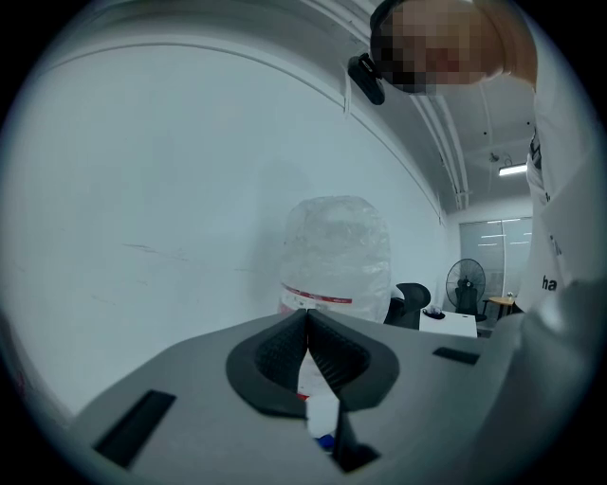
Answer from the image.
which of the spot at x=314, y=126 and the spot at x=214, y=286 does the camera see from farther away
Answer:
The spot at x=314, y=126.
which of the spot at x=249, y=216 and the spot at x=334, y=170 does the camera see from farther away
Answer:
The spot at x=334, y=170.
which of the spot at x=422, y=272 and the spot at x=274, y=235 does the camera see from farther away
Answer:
The spot at x=422, y=272.
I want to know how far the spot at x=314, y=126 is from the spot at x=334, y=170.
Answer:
0.214 meters.
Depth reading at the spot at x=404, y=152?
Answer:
1.092 meters.
